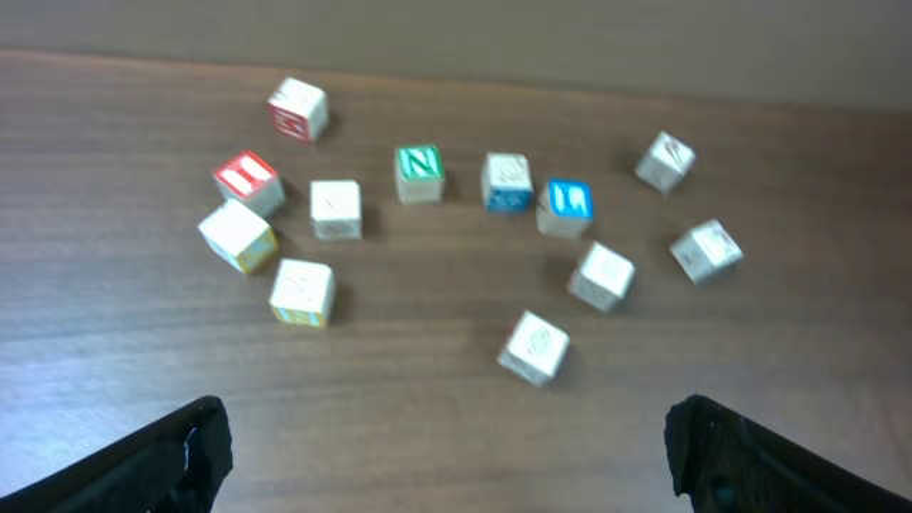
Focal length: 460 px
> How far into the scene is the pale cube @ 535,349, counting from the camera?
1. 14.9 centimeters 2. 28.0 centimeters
2
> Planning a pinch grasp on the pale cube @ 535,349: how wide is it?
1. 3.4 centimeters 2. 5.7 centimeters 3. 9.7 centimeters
1
